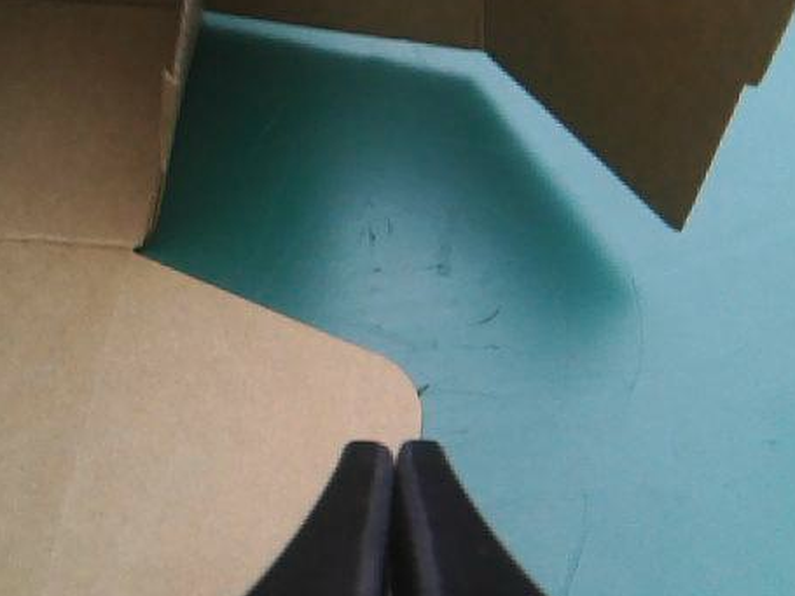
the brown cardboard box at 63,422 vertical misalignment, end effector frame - Down by 0.044 metres
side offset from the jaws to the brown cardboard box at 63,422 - Left by 0.086 metres
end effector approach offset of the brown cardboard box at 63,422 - 0.098 metres
